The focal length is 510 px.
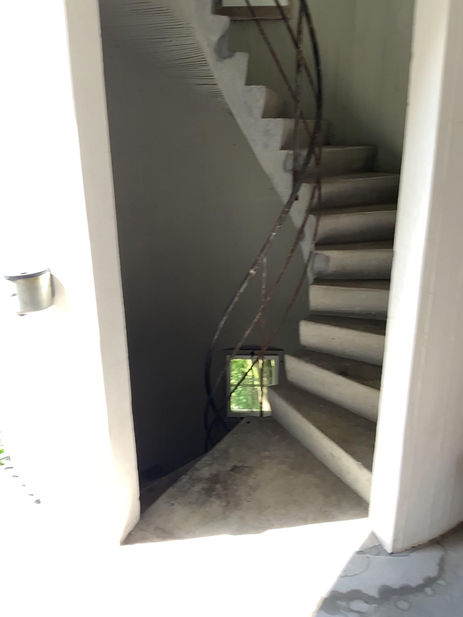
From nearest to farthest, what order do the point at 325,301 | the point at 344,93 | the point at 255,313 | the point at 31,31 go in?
the point at 31,31 < the point at 325,301 < the point at 344,93 < the point at 255,313

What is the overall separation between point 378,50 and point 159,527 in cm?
343

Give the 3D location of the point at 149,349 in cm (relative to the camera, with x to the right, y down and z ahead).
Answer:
(-70, 41, 443)

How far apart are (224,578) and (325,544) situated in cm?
44

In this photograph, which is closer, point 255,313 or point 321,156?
point 321,156

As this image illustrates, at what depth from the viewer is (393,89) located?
12.1ft

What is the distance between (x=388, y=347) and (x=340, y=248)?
1.39 m

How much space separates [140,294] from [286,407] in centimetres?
185

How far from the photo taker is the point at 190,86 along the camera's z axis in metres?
3.72

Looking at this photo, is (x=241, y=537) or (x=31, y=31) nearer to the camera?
(x=31, y=31)

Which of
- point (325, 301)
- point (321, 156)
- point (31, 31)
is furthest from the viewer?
point (321, 156)

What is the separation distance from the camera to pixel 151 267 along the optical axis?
428 cm

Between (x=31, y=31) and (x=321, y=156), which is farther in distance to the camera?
(x=321, y=156)

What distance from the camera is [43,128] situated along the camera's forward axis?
5.44ft

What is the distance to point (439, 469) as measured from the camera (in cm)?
203

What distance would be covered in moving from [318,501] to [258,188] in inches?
111

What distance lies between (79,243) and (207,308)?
2934mm

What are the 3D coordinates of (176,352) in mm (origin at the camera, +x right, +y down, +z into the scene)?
(-489, 451, 4613)

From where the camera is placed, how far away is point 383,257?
3.11 metres

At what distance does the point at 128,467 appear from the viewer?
81.2 inches

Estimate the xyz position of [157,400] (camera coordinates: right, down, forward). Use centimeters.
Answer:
(-66, 88, 458)

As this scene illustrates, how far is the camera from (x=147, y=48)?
3594 mm

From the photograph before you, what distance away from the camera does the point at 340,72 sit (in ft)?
12.8
